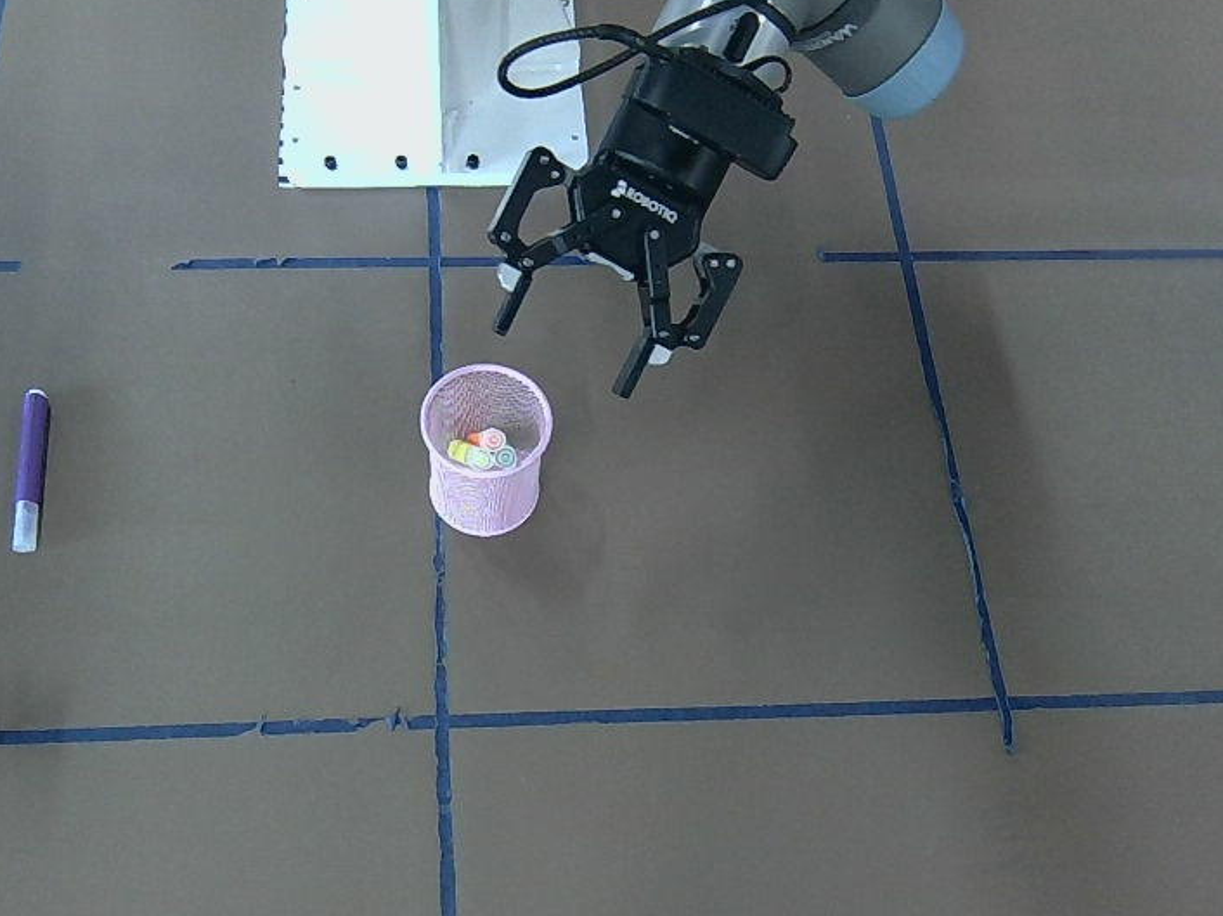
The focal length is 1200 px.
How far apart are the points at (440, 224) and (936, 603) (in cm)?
50.8
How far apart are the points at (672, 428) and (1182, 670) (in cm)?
41.5
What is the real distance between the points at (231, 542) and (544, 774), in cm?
28.8
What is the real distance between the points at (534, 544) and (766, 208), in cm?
38.6
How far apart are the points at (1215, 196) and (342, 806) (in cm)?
92.6
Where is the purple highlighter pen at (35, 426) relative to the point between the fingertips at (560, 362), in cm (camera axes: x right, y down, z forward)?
-39.3, 1.4, 19.1
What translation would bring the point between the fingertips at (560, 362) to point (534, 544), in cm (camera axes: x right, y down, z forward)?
-1.4, 10.4, 17.5
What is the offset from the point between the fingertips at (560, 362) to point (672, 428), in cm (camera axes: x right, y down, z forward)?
9.5, 1.2, 21.9
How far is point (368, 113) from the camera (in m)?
1.03
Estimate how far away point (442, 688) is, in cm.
84.4
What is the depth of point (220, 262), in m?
0.98
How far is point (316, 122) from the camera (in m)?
1.03
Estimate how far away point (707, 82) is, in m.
0.60
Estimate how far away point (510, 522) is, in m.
0.89
